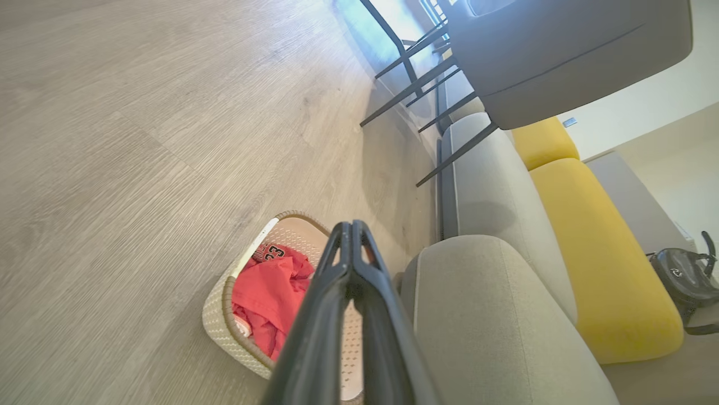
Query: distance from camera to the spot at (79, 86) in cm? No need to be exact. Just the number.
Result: 45
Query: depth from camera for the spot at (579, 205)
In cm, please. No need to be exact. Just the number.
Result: 161
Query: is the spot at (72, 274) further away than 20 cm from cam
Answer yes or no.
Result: yes
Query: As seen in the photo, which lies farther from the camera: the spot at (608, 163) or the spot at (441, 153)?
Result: spot at (608, 163)
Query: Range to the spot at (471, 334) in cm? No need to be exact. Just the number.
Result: 55
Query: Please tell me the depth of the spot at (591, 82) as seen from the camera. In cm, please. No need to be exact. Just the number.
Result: 81
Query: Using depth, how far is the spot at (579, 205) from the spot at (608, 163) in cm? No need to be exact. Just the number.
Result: 92
